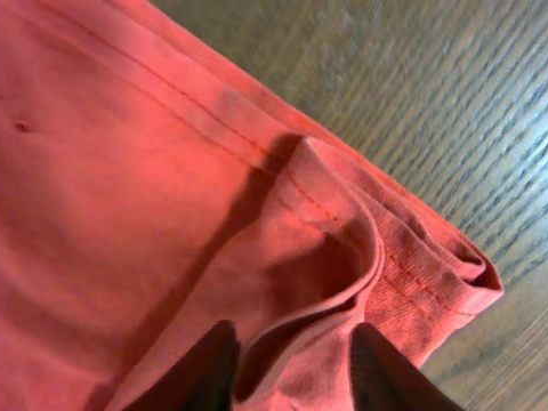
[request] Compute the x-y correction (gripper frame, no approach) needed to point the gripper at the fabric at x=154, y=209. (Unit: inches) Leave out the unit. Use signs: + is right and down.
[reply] (-1.6, -0.9)
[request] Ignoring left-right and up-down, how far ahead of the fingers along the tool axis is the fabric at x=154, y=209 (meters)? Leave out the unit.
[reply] 0.029
